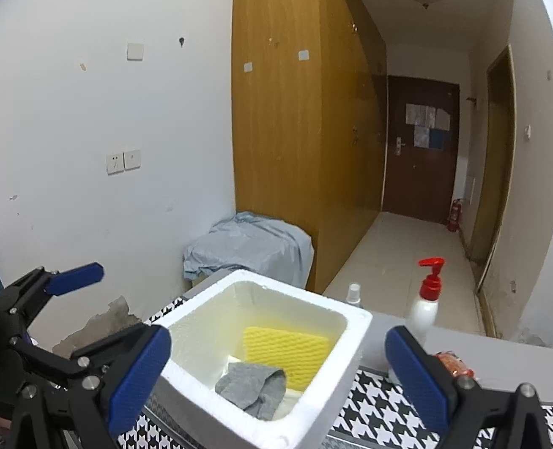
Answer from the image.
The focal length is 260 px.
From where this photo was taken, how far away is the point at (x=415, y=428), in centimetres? Approx. 22.5 centimetres.
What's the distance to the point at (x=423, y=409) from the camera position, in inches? Approx. 2.4 inches.
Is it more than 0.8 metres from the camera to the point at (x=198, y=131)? Yes.
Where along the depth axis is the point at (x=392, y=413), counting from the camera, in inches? Approx. 10.1 inches.
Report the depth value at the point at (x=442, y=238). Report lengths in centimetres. Approx. 275.9 centimetres.
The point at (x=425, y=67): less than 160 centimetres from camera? No.
